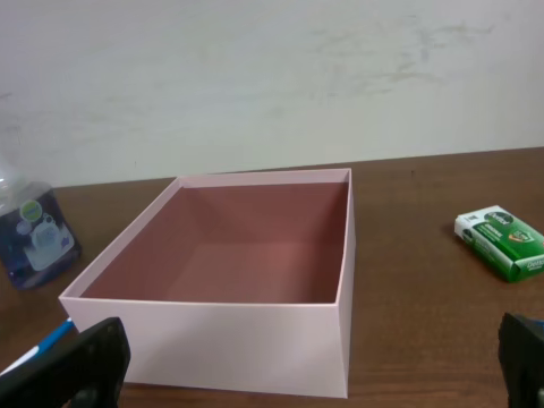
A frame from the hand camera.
- How much more forward travel do the fingers need to be level with the bottle at x=16, y=214? No need to be exact.
- About 28 cm along the axis.
- Which way, and how far, should the hand shift sideways to be centered on the bottle at x=16, y=214? No need to be exact.
- Best guess: 31 cm left.
